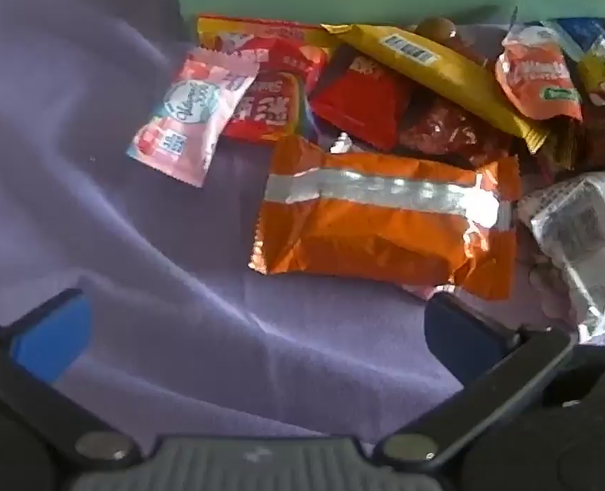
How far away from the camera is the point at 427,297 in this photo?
231 millimetres

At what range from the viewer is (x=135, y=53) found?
29.1 centimetres

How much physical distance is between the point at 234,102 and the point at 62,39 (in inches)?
5.76

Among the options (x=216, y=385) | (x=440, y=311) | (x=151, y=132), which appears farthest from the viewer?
(x=151, y=132)

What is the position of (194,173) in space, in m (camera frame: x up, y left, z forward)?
(0.034, 0.052, 0.246)

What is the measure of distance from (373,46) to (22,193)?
208 millimetres

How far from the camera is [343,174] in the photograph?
0.740 ft

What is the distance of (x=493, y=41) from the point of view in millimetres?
308

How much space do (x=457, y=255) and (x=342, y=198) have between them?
5.5cm

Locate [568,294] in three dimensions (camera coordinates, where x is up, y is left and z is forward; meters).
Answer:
(-0.028, -0.130, 0.232)

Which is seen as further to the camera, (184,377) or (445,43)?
(445,43)

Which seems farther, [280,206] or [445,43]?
[445,43]

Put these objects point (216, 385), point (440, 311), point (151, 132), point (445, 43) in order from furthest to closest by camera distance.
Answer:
point (445, 43) → point (151, 132) → point (216, 385) → point (440, 311)

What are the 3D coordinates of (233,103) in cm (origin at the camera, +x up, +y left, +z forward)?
(7.3, 3.5, 25.9)

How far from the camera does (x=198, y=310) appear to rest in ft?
0.75

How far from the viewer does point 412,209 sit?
8.59 inches

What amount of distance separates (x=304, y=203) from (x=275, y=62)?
9.1 cm

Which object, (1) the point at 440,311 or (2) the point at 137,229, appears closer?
(1) the point at 440,311

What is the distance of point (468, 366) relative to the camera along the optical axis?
115 millimetres

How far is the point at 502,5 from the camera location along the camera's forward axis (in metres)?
0.30

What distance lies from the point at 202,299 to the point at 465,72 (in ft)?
0.57

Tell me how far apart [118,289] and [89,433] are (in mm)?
176

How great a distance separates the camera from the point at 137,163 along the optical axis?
0.862 feet
